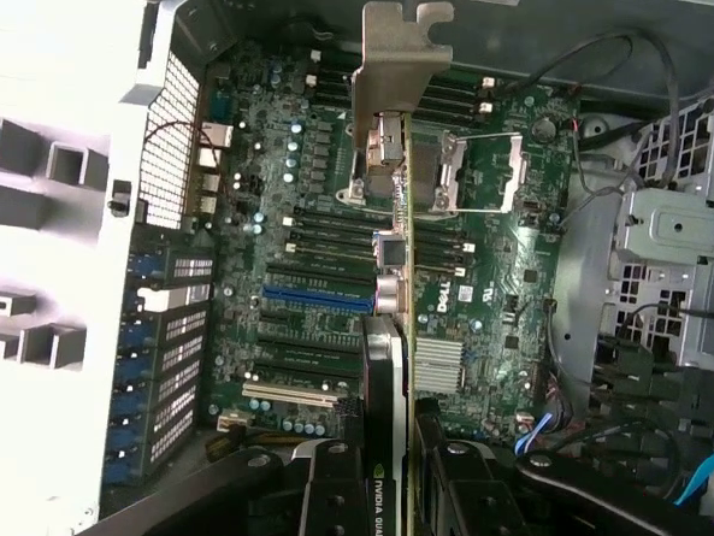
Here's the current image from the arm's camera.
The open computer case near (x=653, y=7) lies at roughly 268 millimetres from the camera.
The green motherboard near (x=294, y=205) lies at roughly 397 millimetres from the camera.
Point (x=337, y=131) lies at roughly 397 millimetres from the camera.
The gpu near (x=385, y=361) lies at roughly 137 millimetres from the camera.
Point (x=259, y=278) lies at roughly 398 millimetres from the camera.
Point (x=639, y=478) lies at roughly 327 millimetres from the camera.
